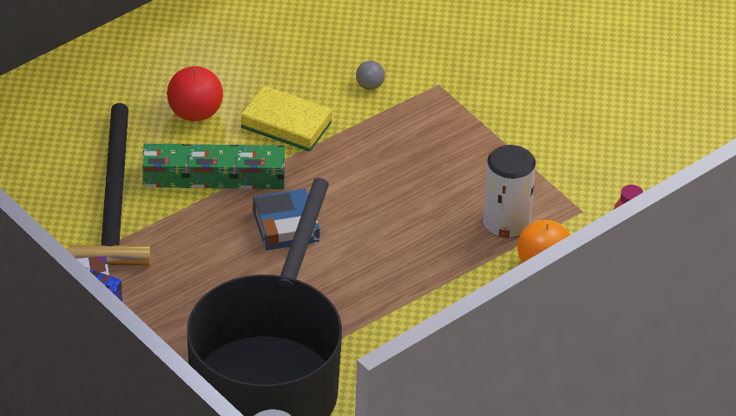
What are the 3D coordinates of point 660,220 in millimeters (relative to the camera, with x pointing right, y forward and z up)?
(334, 3599, -14)

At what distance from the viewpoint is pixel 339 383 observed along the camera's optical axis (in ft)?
13.635

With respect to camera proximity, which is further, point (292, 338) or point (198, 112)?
point (198, 112)

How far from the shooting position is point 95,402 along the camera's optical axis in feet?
12.396

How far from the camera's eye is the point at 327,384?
4.056 meters

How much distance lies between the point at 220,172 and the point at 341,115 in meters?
0.233

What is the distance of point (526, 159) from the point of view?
4.299 meters

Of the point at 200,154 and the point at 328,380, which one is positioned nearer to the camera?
the point at 328,380

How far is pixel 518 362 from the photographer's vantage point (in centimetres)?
356.7

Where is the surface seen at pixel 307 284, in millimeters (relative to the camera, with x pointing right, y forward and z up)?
(-79, 4124, -100)

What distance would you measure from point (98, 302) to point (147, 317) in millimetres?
591

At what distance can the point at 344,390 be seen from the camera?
4147mm

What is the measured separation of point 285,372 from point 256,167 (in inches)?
14.13

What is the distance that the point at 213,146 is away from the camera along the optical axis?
173.93 inches

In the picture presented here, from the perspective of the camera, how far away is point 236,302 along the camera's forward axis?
4155 millimetres

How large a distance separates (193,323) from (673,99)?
88.1 cm
